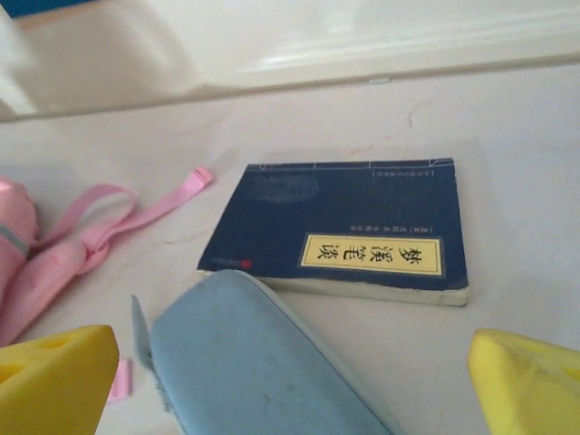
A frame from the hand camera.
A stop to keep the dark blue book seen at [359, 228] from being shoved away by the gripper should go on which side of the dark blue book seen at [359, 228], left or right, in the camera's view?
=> right
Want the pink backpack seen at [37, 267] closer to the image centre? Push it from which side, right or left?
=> left
